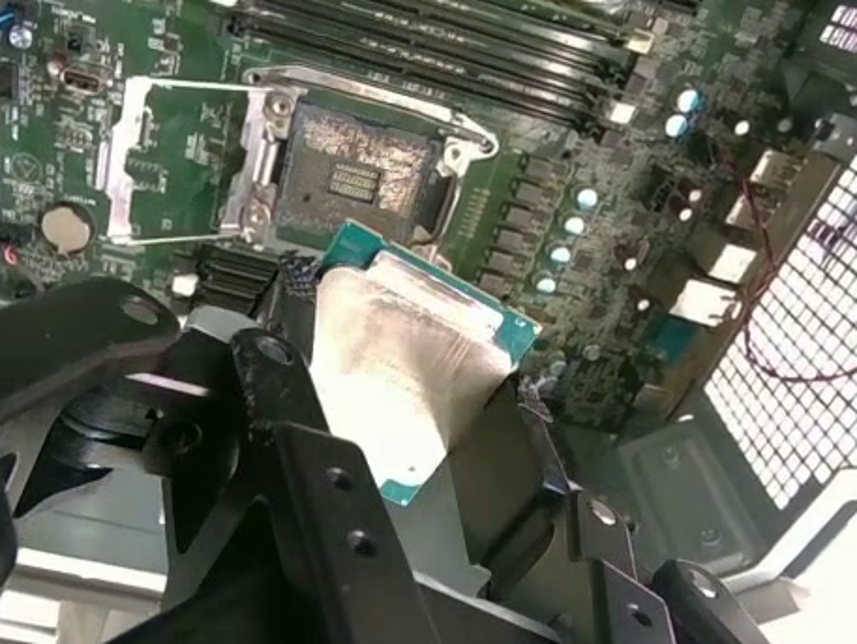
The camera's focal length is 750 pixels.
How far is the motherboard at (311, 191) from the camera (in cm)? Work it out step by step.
Real span ≈ 30.0 cm
Opposite edges: (0, 191), (730, 191)
Apparent span = 730 − 0 = 730 px
Depth = focal length × real span ÷ apparent span = 750 × 30.0 ÷ 730 = 30.8 cm
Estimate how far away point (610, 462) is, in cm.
32.4
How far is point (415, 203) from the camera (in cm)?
30.5
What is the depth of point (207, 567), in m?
0.10
